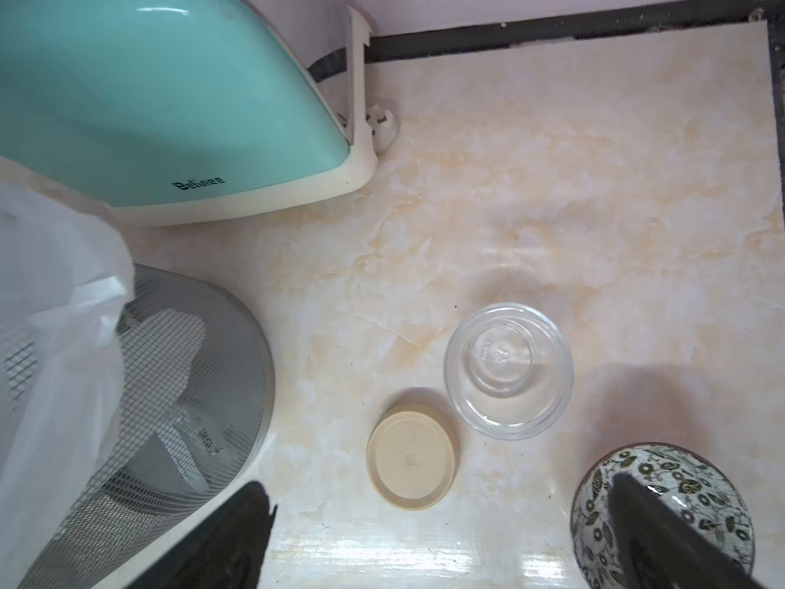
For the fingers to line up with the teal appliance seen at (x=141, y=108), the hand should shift 19 centimeters left.
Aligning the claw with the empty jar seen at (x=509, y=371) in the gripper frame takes 6 centimeters right and 11 centimeters down.
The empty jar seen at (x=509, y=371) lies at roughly 32 centimeters from the camera.
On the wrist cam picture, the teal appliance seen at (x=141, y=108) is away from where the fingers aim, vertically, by 9 centimeters up.
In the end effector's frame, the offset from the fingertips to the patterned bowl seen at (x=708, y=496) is 20 centimeters right, 15 centimeters down and 11 centimeters forward.
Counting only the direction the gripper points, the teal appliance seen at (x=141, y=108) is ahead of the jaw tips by 18 centimeters.
